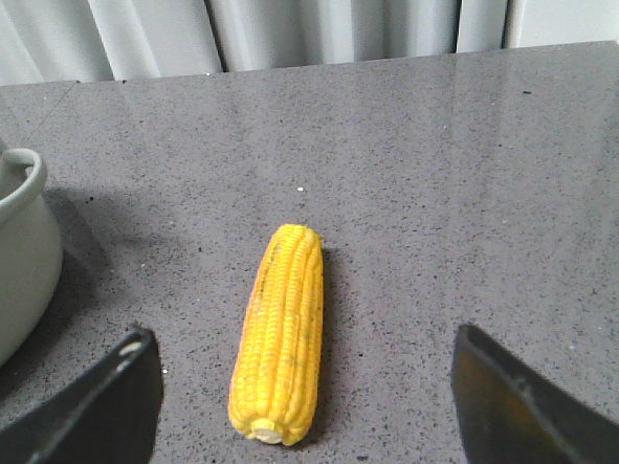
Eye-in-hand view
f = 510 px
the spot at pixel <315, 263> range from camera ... 36 cm
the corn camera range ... 30 cm
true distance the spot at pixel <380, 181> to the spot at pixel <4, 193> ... 30 cm
